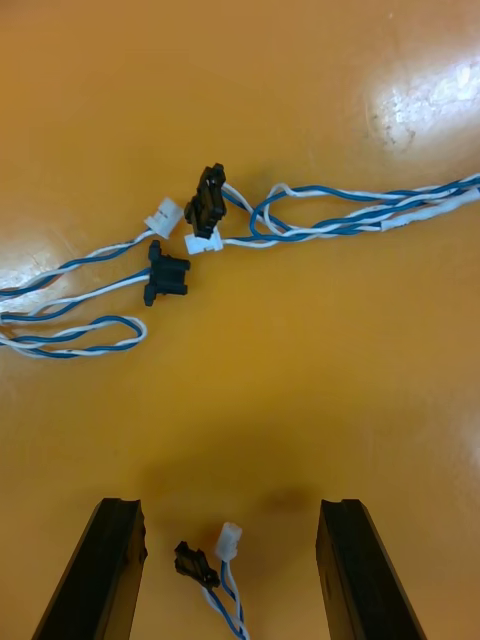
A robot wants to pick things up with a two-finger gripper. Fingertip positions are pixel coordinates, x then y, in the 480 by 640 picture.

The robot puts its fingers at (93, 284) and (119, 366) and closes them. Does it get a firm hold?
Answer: Yes

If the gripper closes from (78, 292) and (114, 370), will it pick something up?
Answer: Yes

